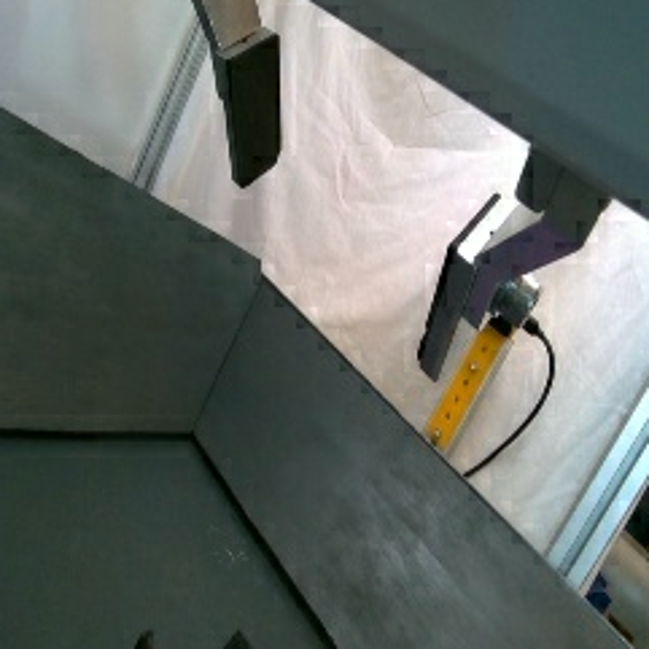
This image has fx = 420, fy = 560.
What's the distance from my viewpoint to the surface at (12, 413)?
approximately 32.9cm
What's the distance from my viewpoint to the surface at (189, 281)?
approximately 51.5cm
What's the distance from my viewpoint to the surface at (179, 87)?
approximately 92.2cm
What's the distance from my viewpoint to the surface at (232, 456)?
approximately 47.8cm
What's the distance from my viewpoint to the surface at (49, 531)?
approximately 29.4cm
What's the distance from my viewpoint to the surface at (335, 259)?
approximately 71.3cm
